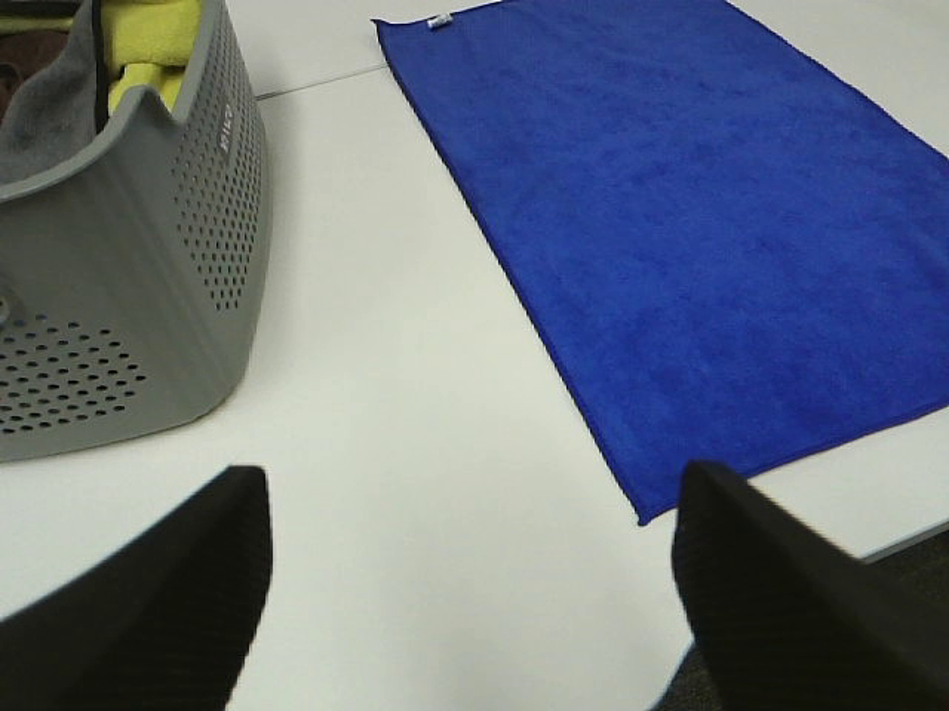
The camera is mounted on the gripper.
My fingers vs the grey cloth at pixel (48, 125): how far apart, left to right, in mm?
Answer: 254 mm left
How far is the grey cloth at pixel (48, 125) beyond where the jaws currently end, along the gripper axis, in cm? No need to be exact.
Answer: About 37 cm
